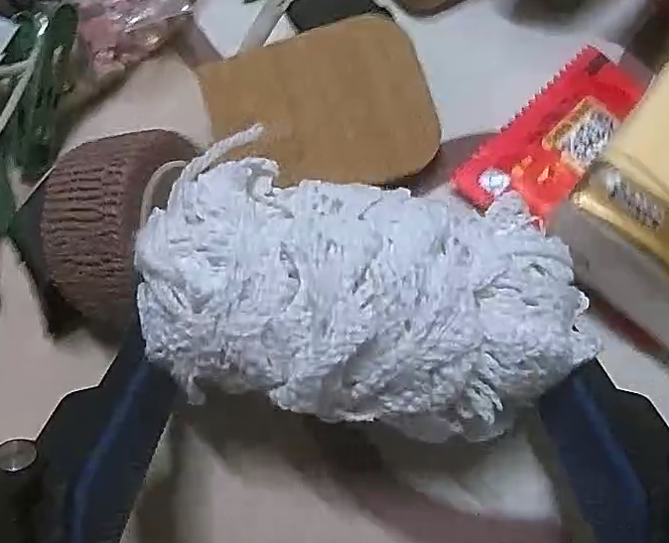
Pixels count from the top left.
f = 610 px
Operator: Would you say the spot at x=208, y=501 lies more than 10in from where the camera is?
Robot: nope
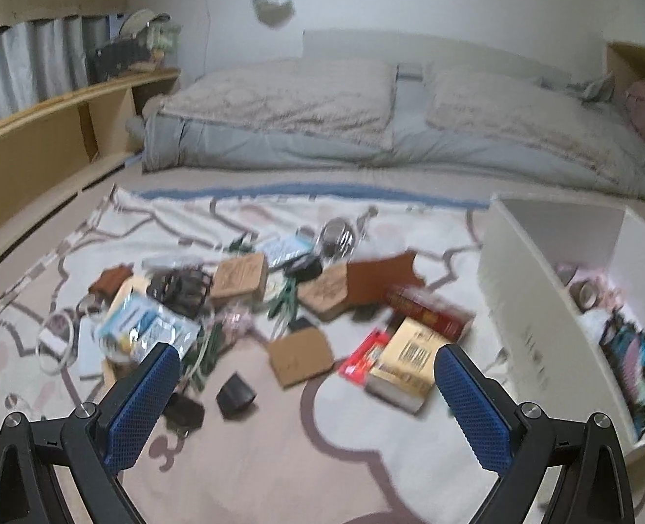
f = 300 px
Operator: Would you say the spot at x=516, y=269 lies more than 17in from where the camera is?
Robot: nope
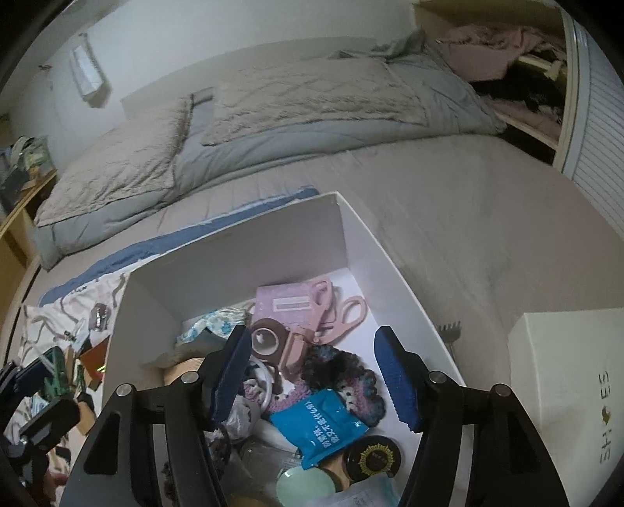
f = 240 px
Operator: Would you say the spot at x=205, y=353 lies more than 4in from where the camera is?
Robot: yep
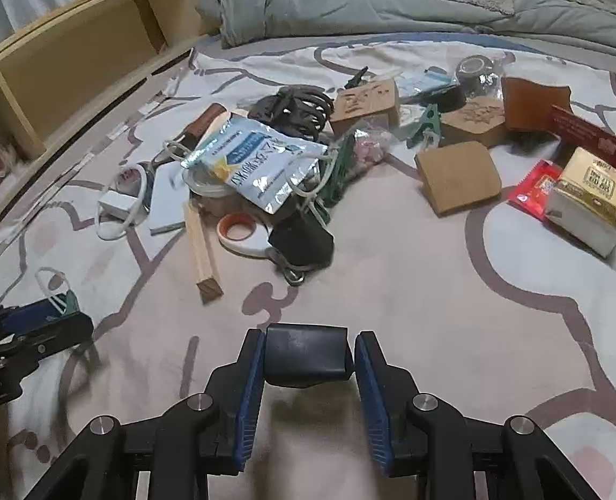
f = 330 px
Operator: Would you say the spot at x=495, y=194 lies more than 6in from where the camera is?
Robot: yep
